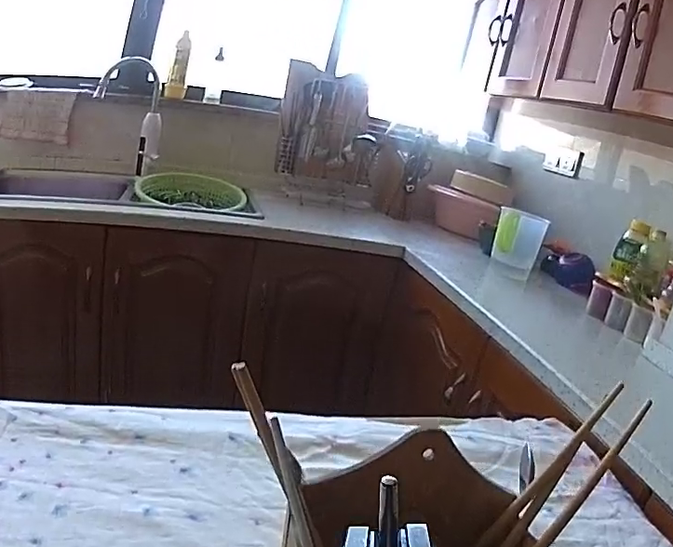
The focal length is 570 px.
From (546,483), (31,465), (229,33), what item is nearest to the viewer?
(546,483)

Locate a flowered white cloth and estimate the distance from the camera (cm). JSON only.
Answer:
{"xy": [36, 530], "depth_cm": 38.0}

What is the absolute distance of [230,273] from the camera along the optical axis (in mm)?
1340

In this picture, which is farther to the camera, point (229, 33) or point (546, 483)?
point (229, 33)

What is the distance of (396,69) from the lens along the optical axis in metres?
2.009

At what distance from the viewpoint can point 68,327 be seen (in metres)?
1.273

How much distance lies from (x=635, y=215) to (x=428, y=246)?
21.95 inches

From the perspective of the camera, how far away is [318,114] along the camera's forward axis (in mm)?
1613

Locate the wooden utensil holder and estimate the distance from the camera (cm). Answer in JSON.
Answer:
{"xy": [455, 484], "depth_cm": 30.8}

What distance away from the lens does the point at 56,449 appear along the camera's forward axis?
1.590 ft

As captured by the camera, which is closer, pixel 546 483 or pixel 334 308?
pixel 546 483

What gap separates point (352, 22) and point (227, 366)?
1.283m

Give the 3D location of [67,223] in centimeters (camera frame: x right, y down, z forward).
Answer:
(-60.4, -13.6, 120.4)

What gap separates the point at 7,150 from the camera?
157.2 centimetres

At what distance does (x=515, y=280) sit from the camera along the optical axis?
4.344 feet

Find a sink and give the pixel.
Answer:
[55, 188]

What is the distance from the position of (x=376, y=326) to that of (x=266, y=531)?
1042 millimetres

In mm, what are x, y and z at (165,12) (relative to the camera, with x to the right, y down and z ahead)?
(-578, -907, 1756)

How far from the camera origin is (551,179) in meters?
1.761

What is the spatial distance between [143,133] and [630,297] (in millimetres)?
1330
